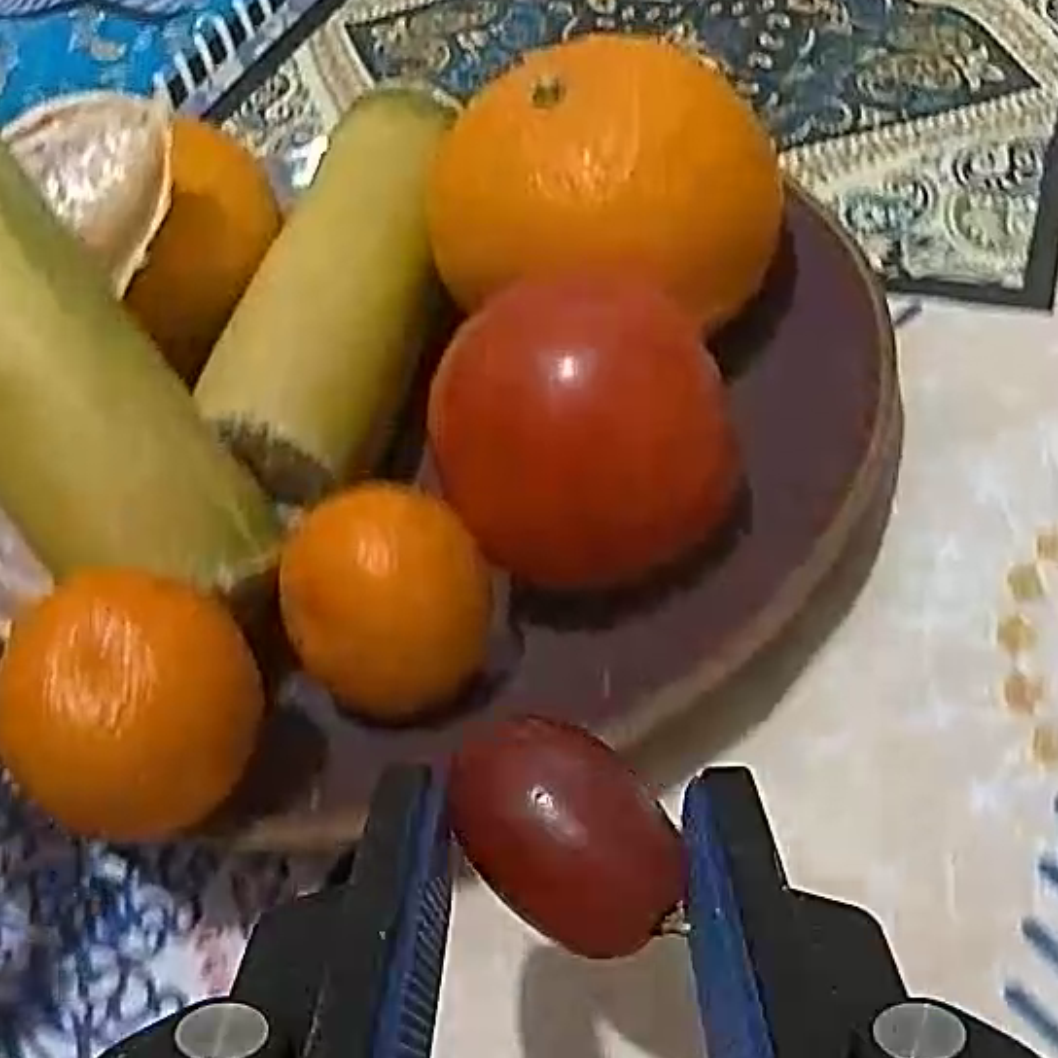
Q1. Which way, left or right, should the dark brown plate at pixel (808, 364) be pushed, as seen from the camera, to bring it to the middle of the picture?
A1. left

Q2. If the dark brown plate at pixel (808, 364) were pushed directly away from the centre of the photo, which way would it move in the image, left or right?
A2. right

